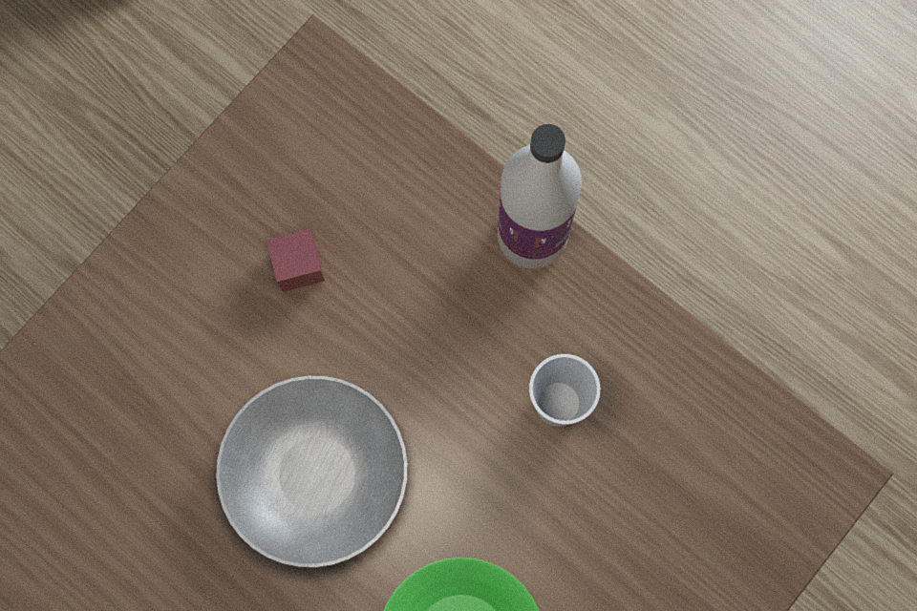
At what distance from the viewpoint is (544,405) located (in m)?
1.412

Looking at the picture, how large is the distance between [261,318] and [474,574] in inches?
13.83

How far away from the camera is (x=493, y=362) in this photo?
1.426 meters

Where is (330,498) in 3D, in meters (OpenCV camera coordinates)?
(-0.133, 0.200, 1.392)

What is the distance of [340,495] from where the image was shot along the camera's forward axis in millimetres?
1393

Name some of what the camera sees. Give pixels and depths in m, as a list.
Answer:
- cup (564,389): 1.415 m
- bottle (538,200): 1.244 m

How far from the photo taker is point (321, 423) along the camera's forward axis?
4.619 feet

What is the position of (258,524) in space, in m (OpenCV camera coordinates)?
(-0.203, 0.222, 1.369)

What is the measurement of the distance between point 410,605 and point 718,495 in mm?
336

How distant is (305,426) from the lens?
4.619ft

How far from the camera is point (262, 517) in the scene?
1376mm

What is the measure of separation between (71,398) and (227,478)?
19.9cm

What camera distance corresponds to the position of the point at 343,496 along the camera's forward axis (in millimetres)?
1393

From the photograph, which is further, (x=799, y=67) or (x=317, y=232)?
(x=799, y=67)

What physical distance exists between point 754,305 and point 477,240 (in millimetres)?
851

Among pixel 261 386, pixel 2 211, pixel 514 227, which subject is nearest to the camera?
pixel 514 227

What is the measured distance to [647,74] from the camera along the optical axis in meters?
2.260

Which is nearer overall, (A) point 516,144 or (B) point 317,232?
(B) point 317,232
